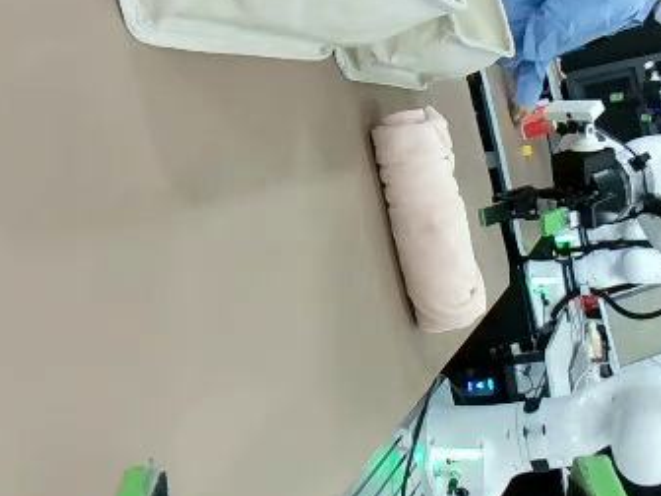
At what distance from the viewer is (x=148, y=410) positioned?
335 mm

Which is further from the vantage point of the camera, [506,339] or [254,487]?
[506,339]

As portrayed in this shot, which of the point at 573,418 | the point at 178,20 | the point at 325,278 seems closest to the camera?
the point at 178,20

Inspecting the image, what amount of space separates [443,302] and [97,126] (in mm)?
411

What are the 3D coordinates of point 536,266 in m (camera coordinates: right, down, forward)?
(0.644, 0.056, 2.177)

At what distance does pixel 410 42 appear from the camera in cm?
63.2

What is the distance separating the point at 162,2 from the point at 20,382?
0.711 ft

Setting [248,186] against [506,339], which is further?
[506,339]

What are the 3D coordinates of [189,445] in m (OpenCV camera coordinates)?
(-0.074, 0.103, 0.359)

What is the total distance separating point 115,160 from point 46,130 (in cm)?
4.7

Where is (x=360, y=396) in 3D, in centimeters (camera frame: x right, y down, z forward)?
(2.4, 11.8, 55.9)

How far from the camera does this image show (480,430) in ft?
3.418

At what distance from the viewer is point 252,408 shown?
0.419m

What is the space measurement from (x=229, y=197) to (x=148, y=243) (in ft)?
0.292

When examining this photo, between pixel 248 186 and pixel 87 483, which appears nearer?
pixel 87 483

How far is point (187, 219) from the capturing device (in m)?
0.397

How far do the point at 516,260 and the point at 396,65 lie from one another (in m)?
1.519

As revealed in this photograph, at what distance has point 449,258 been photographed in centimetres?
66.4

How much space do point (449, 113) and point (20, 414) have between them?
84.7 centimetres

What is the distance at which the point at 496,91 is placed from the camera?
226.3 cm

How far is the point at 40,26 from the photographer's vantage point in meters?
0.310

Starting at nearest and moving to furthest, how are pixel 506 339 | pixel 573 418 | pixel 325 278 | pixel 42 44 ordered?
pixel 42 44
pixel 325 278
pixel 573 418
pixel 506 339

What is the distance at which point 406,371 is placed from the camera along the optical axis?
65.8 centimetres
